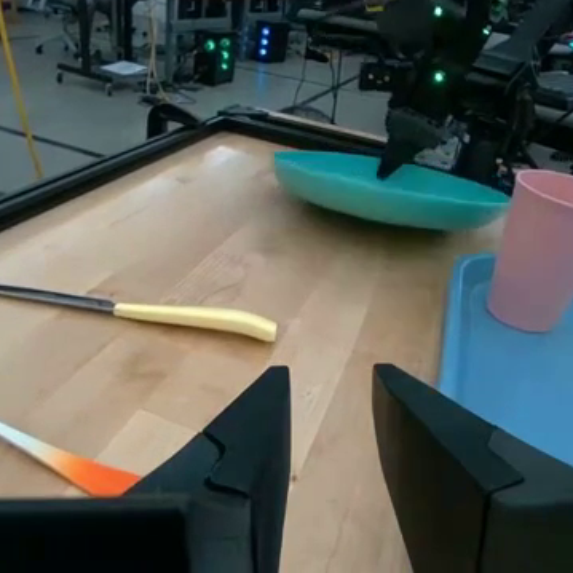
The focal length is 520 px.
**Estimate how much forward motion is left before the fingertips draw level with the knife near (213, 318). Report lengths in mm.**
roughly 222 mm

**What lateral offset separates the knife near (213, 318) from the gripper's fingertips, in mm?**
55 mm to the left

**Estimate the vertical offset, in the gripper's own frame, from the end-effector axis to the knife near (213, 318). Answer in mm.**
80 mm down

